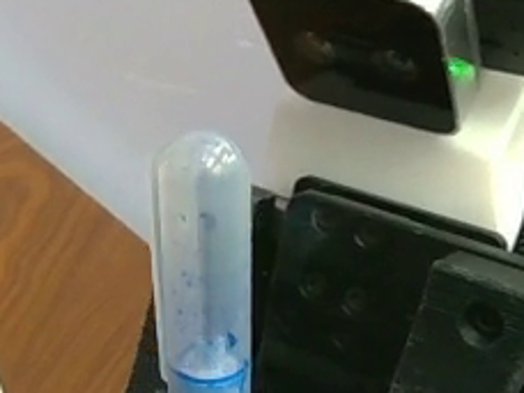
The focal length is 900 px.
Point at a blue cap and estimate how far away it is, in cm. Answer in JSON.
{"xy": [203, 235], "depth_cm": 11.4}
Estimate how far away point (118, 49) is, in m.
0.77
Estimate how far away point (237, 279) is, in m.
0.12
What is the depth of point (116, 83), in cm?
77.8
